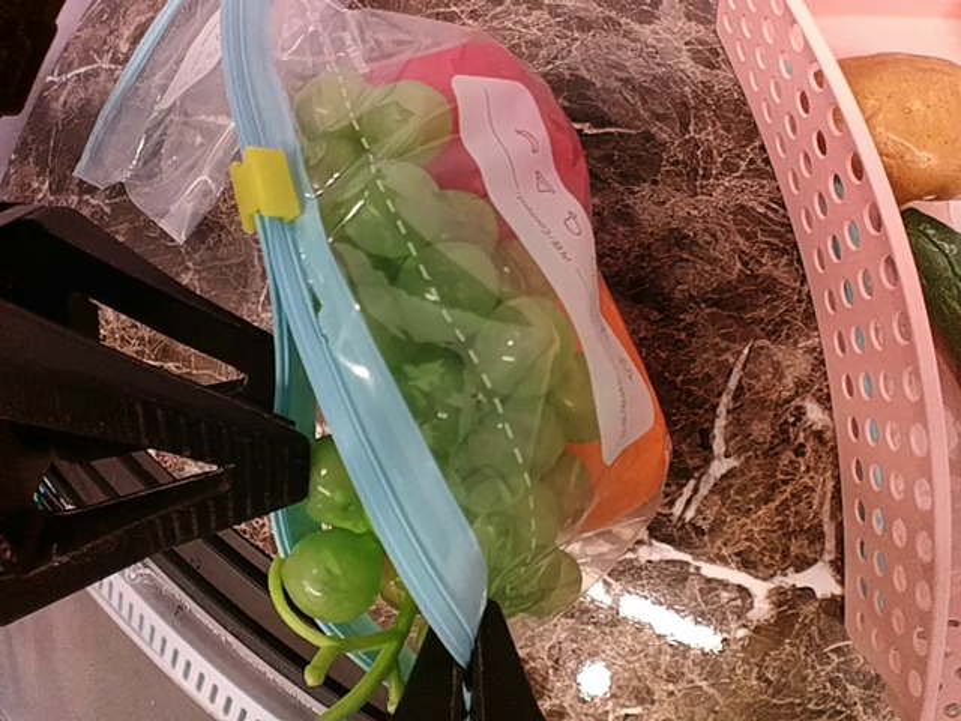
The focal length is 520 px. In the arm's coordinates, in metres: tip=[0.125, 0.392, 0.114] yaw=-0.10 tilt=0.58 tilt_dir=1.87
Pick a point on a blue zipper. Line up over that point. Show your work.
Blue zipper: pixel (422, 526)
Where the gripper would land: (536, 517)
Gap right in the image ≈ 0.000 m
Gap up in the image ≈ 0.026 m
Image right, in the arm's axes = (cos(yaw), sin(yaw)) = (cos(-0.10), sin(-0.10)) = (0.995, -0.100)
Image up, in the arm's axes = (-sin(yaw), cos(yaw)) = (0.100, 0.995)
Move = gap right × image right + gap up × image up = 0.000 × (0.995, -0.100) + 0.026 × (0.100, 0.995) = (0.003, 0.026) m
Goal = tip + move = (0.125, 0.392) + (0.003, 0.026) = (0.128, 0.418) m
Distance to move = √(0.003² + 0.026²) = 0.026 m
Lined up before the move (within 0.02 m)? 0.026 ≥ 0.02, so no
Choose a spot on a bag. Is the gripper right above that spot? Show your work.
Bag: pixel (412, 191)
Where the gripper would land: (536, 517)
Gap right in the image ≈ -0.005 m
Gap up in the image ≈ 0.081 m
Image right, in the arm's axes = (cos(yaw), sin(yaw)) = (cos(-0.10), sin(-0.10)) = (0.995, -0.100)
Image up, in the arm's axes = (-sin(yaw), cos(yaw)) = (0.100, 0.995)
Move = gap right × image right + gap up × image up = -0.005 × (0.995, -0.100) + 0.081 × (0.100, 0.995) = (0.003, 0.081) m
Goal = tip + move = (0.125, 0.392) + (0.003, 0.081) = (0.128, 0.473) m
Distance to move = √(0.003² + 0.081²) = 0.081 m
Lined up (within 0.02 m)? 0.081 ≥ 0.02, so no
